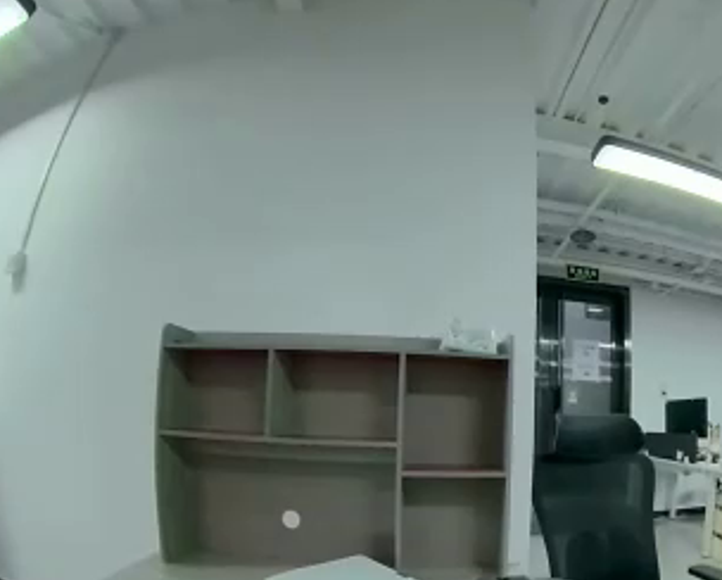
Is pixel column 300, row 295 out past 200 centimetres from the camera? No
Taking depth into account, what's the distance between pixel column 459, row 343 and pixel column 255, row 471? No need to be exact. Looks like 65 centimetres.
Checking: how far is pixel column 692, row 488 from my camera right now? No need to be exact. Approximately 218 centimetres.
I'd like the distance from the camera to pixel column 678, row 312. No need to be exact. Pixel column 678, row 312 sits about 299 centimetres away.
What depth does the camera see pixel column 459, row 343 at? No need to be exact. About 82 centimetres.
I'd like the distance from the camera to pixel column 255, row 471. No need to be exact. It's roughly 92 centimetres from the lens.
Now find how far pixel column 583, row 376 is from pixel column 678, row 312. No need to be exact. approx 142 centimetres
